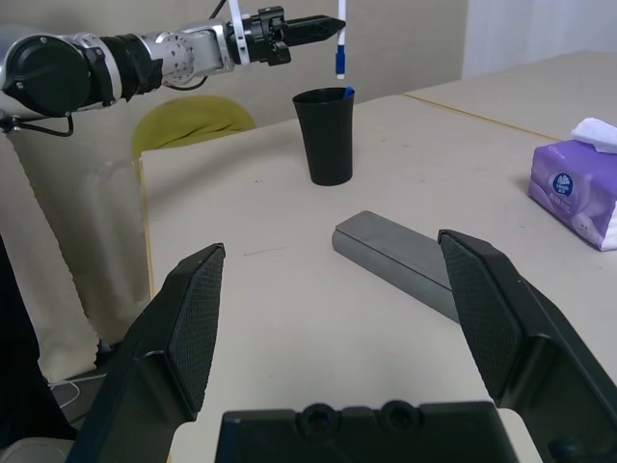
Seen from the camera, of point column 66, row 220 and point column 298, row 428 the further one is point column 66, row 220.
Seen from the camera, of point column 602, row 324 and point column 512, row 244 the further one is point column 512, row 244.
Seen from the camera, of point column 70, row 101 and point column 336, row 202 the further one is point column 336, row 202.
